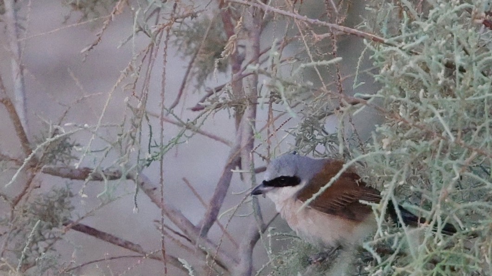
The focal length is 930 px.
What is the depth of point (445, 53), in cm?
50.4
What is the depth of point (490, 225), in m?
0.506
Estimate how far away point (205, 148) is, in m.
0.959
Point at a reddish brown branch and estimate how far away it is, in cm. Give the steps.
Position in the image: (122, 242)
Endpoints: (65, 222), (185, 269)
Span in pixels = sqrt((185 - 65)^2 + (269 - 222)^2) = 129 px
Real span ≈ 11.1 cm
Distance = focal length * real span / span in pixels = 930 * 11.1 / 129 = 80.0 cm
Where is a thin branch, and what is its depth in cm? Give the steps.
Position in the image: (154, 197)
Endpoints: (45, 166), (236, 261)
Span in pixels = sqrt((236 - 45)^2 + (261 - 166)^2) = 213 px
Real span ≈ 17.8 cm
Distance = focal length * real span / span in pixels = 930 * 17.8 / 213 = 77.7 cm
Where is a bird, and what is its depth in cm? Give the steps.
Position in the image: (331, 203)
Endpoints: (264, 178), (451, 234)
Span in pixels = sqrt((451 - 264)^2 + (234 - 178)^2) = 195 px
Real span ≈ 15.4 cm
Distance = focal length * real span / span in pixels = 930 * 15.4 / 195 = 73.4 cm
